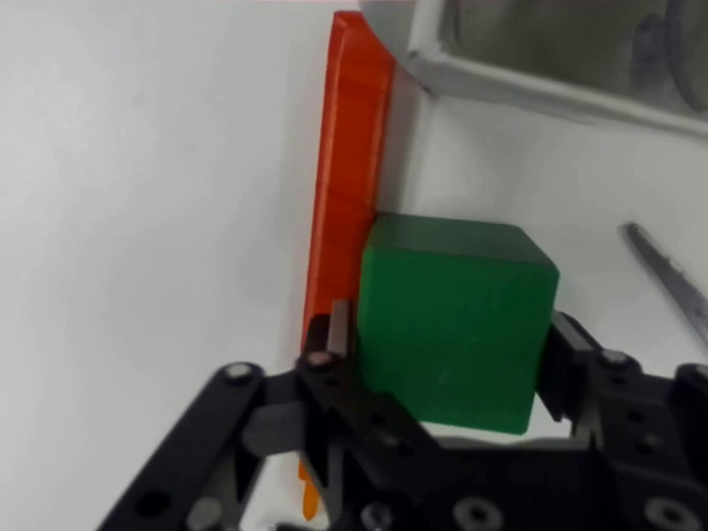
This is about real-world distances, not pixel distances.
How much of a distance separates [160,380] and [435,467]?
0.16 metres

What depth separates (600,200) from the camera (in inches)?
6.63

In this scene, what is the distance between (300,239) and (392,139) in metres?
0.05

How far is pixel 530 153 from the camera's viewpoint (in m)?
0.17

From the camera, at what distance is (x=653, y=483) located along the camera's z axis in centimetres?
7.8

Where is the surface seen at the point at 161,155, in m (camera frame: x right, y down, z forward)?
(-0.072, -0.041, 0.185)

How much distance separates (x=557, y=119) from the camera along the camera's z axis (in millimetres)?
163

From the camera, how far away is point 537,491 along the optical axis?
8.3 centimetres

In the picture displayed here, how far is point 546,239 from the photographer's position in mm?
175

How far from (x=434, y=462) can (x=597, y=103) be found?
0.13 meters

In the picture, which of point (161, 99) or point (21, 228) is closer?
point (161, 99)

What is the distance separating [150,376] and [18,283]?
0.07 meters

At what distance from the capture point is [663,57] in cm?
15.2

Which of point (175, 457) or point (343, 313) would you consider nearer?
point (175, 457)

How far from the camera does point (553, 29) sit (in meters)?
0.15

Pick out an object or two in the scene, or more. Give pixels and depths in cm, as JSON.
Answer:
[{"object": "green block", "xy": [459, 316], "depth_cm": 14.0}]

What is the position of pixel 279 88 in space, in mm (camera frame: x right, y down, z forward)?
(-25, -61, 172)

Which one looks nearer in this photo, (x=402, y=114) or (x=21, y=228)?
(x=402, y=114)
